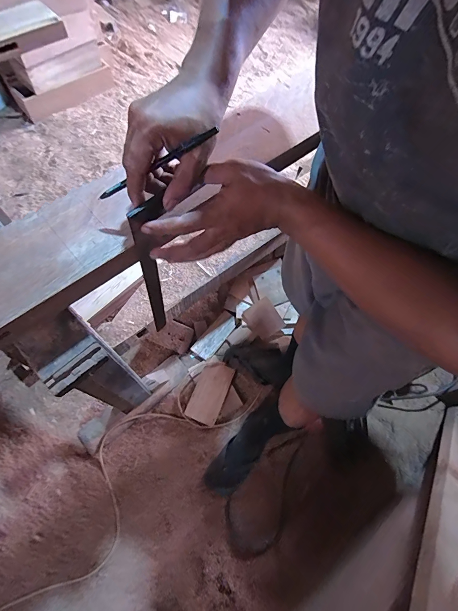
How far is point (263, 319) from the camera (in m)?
1.21
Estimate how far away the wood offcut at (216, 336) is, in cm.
118.2
